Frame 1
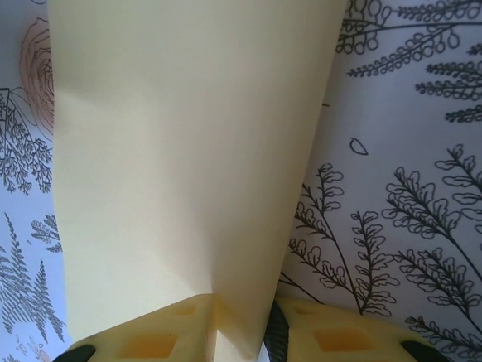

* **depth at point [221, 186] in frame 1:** 8 cm
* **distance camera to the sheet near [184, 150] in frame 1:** 8 cm
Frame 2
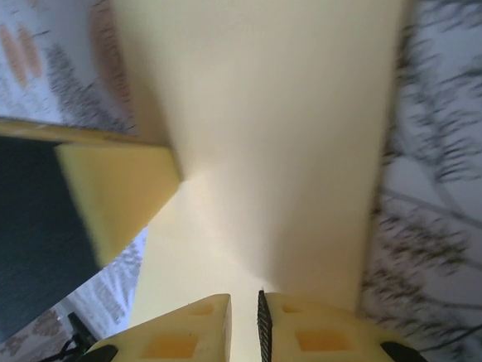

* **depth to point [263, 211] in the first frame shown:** 8 cm
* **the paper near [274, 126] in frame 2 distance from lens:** 8 cm
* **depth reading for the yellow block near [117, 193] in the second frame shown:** 9 cm
